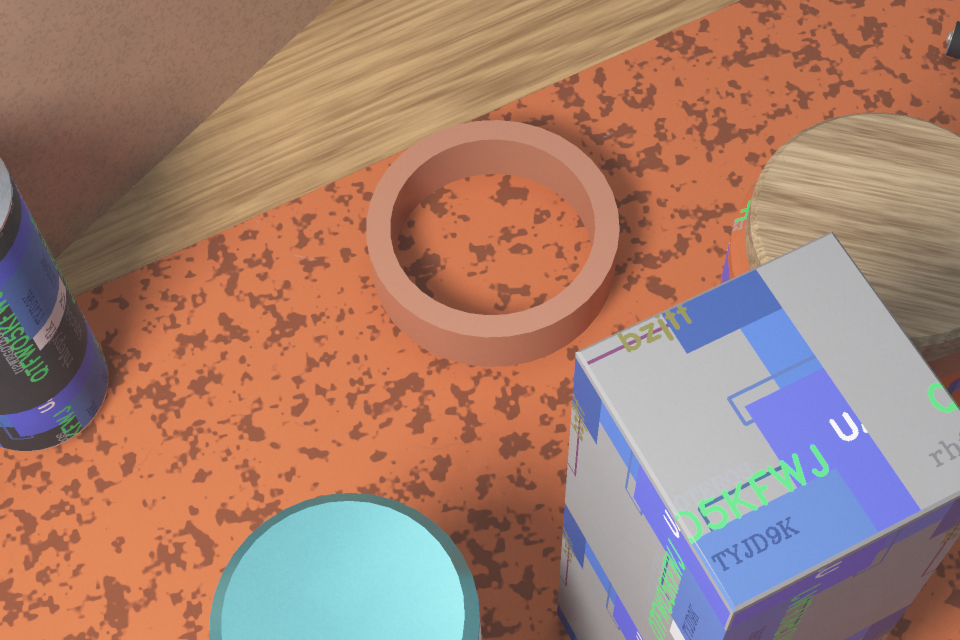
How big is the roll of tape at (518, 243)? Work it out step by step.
True span ≈ 9.2 cm
Opposite edges: (367, 243), (617, 243)
Span in pixels = 617 - 367 = 250 px
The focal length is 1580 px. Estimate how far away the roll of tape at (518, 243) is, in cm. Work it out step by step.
Depth = focal length * true span / span in pixels = 1580 * 9.2 / 250 = 58.1 cm
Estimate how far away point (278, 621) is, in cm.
42.6
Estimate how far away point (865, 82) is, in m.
0.639
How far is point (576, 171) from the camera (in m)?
0.594
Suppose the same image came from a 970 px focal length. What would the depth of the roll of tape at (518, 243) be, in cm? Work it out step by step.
Depth = focal length * true span / span in pixels = 970 * 9.2 / 250 = 35.7 cm
